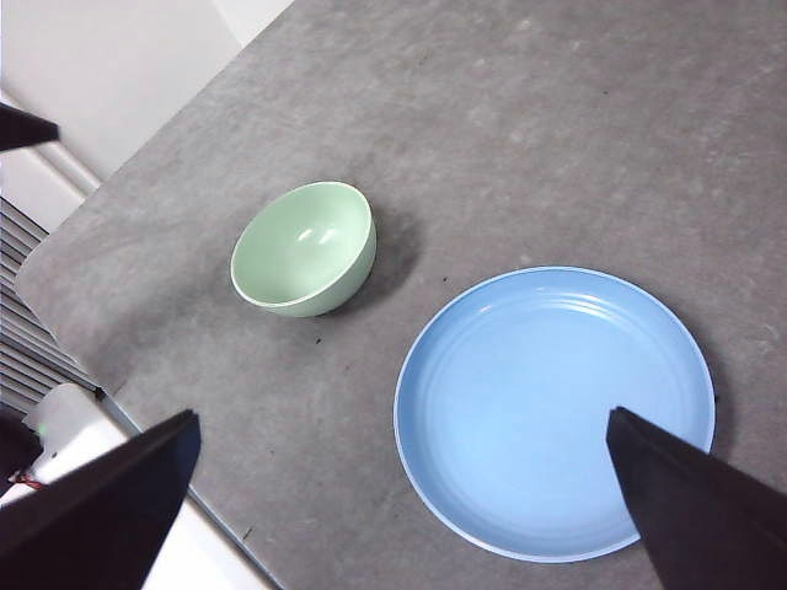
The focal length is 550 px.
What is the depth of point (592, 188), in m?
0.464
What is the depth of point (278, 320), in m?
0.509
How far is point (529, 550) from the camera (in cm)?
32.1
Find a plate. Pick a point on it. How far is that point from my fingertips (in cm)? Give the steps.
Where the fingertips would meet: at (407, 426), depth ≈ 12.3 cm
Plate: at (552, 411), depth ≈ 37.0 cm
Ahead = object depth - fingertip depth = 37.0 - 12.3 = 24.7 cm
Right of the fingertips ≈ 9.9 cm
Down from the fingertips ≈ 4.9 cm
Distance = √(ahead² + right² + down²) = √(24.7² + 9.9² + 4.9²) = 27.1 cm
